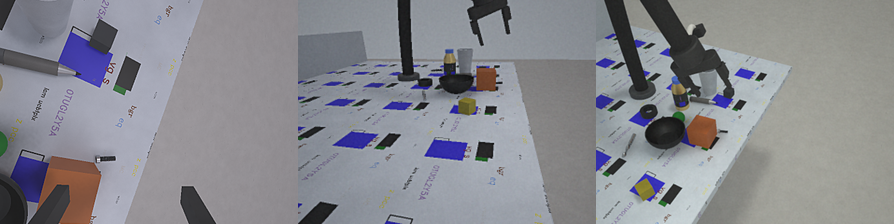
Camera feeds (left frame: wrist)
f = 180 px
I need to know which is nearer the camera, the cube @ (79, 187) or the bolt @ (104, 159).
the cube
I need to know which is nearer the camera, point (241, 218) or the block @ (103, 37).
the block @ (103, 37)
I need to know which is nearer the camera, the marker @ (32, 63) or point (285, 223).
the marker @ (32, 63)
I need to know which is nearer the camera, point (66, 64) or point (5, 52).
point (5, 52)
